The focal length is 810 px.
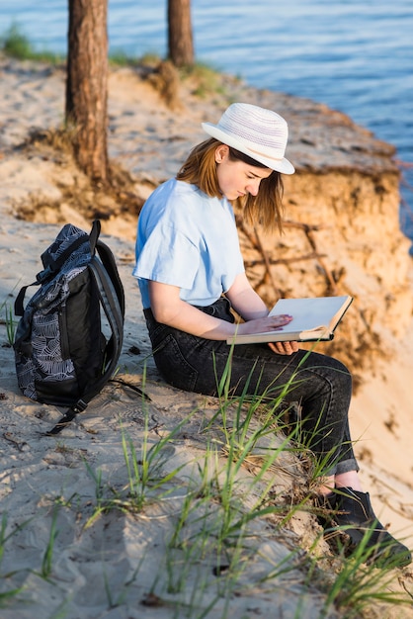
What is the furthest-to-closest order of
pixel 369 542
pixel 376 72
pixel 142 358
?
pixel 376 72, pixel 142 358, pixel 369 542

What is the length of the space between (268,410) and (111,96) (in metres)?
7.17

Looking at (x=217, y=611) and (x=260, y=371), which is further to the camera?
(x=260, y=371)

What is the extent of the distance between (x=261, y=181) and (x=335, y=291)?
3.45m

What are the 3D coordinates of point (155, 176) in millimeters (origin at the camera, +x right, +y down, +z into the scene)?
(-449, -1172, 7125)

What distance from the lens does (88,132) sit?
679cm

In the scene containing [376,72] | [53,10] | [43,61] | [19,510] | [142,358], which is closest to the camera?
[19,510]

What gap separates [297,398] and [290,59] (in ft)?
50.9

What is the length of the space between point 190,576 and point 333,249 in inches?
219

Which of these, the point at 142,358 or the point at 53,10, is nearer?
the point at 142,358

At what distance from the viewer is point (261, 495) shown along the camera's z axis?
2.75 metres

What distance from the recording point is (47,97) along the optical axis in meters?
9.44

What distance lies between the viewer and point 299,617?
2.20 metres

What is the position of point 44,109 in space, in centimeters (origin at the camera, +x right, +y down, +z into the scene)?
(-176, -218, 878)

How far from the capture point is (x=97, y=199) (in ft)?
21.6

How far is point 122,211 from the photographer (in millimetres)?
6512

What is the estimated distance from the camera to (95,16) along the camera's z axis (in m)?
6.57

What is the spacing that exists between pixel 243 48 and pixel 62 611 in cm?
1774

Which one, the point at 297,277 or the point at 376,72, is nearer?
the point at 297,277

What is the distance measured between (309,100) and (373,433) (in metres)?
6.81

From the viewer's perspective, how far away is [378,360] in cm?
670

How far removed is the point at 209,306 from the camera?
350 centimetres

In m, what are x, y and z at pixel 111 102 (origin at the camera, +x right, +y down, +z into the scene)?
(-1.14, -2.46, 9.62)
